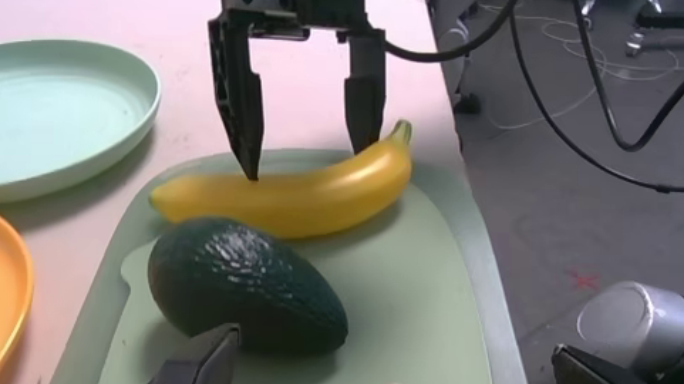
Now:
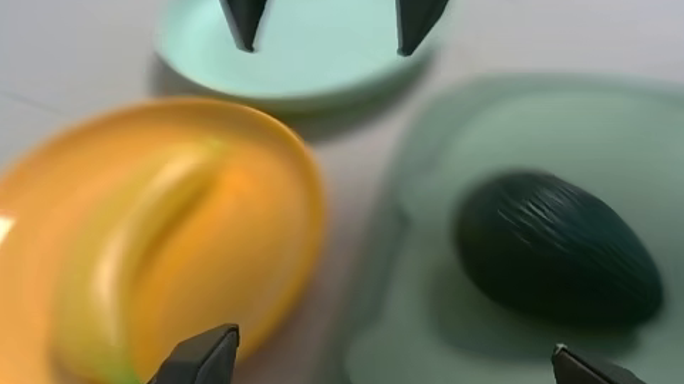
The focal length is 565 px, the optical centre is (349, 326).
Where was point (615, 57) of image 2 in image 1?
[312, 143]
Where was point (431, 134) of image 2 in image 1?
[152, 213]
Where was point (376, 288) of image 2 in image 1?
[92, 354]
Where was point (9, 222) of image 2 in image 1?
out of view
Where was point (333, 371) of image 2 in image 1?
out of view
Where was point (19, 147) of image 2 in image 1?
out of view
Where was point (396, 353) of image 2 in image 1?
out of view
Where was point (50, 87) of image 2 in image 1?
out of view
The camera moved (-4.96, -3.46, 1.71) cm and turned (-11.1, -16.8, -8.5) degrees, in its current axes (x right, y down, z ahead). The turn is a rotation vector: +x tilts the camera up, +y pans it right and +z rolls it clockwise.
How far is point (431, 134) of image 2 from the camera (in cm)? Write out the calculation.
In image 1: (152, 213)
Lens distortion: small
Corrected for the turn = (152, 213) rotated by (11.1, 16.8, 8.5) degrees = (345, 86)
Disparity in x = 345 - 431 = -86 px
Pixels from centre = 345 - 349 = -4 px
Depth = (focal length × move right - pixels from centre × move ahead) / disparity = (565 × (-4.96) - (-4) × 1.71) / (-86) = (-2802.4 - (-6.84)) / (-86) = -2795.56 / (-86) = 32.5 cm
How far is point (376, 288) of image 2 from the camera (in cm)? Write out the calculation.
In image 1: (92, 354)
Lens distortion: small
Corrected for the turn = (92, 354) rotated by (11.1, 16.8, 8.5) degrees = (277, 222)
Disparity in x = 277 - 376 = -99 px
Pixels from centre = 277 - 349 = -72 px
Depth = (focal length × move right - pixels from centre × move ahead) / disparity = (565 × (-4.96) - (-72) × 1.71) / (-99) = (-2802.4 - (-123.12)) / (-99) = -2679.28 / (-99) = 27.1 cm
